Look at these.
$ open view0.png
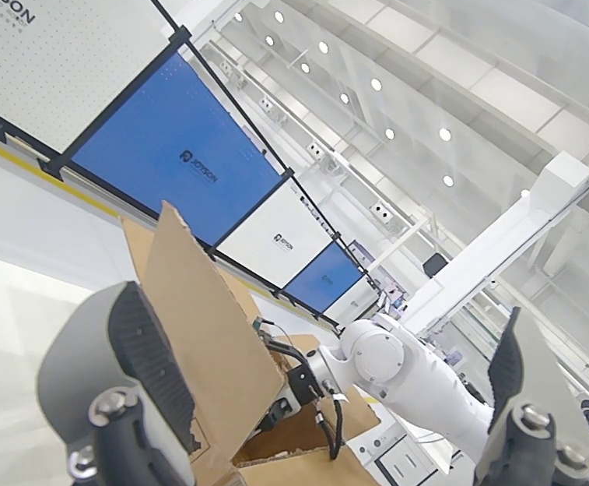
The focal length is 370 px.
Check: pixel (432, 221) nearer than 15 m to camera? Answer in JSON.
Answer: {"answer": true}
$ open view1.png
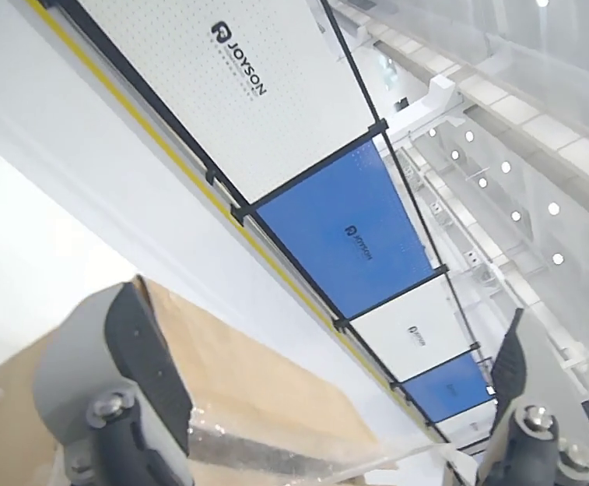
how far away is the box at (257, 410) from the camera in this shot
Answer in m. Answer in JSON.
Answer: {"answer_m": 0.24}
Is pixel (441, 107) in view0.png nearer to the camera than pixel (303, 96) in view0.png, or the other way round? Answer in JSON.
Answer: {"answer": "pixel (441, 107) in view0.png"}
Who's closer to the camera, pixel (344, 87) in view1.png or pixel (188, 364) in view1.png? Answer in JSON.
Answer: {"answer": "pixel (188, 364) in view1.png"}
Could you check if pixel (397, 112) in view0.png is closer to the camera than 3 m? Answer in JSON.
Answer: {"answer": false}
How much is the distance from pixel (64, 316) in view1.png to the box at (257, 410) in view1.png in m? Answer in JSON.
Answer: {"answer_m": 0.24}
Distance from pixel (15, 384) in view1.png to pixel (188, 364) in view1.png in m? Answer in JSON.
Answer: {"answer_m": 0.13}
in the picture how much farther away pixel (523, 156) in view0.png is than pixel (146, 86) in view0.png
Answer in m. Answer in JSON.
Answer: {"answer_m": 3.04}
